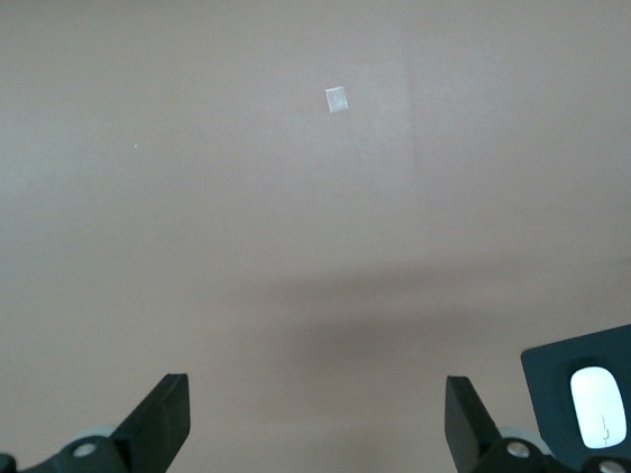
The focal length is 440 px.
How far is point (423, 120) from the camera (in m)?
0.554
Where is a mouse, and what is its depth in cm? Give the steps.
Position in the image: (593, 385)
Opposite edges: (590, 367), (607, 446)
Apparent span = sqrt((607 - 590)**2 + (446 - 367)**2) = 81 px
Real span ~ 10.7 cm
Distance from the camera = focal length * real span / apparent span = 440 * 10.7 / 81 = 58.1 cm
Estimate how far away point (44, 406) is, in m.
0.635
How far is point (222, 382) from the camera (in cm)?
60.9
